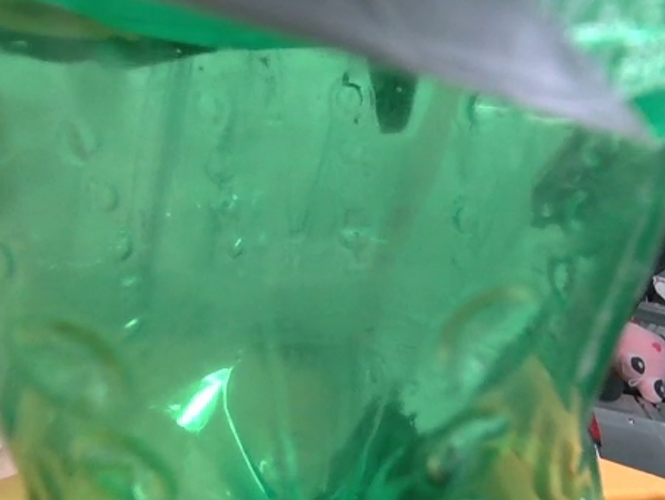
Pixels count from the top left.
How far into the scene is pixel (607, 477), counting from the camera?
8cm.
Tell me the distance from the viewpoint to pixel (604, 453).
75cm.
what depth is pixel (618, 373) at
91cm.
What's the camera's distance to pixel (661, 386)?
91cm.
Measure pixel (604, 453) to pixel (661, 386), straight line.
23cm.
